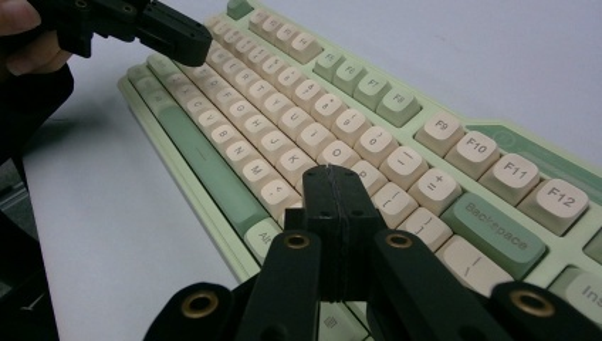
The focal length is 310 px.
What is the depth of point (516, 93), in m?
0.205
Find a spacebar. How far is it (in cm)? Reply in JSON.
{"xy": [242, 208], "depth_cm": 15.9}
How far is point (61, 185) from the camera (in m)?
0.229
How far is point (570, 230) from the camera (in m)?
0.125
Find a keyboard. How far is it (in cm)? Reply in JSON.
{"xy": [287, 107], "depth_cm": 19.1}
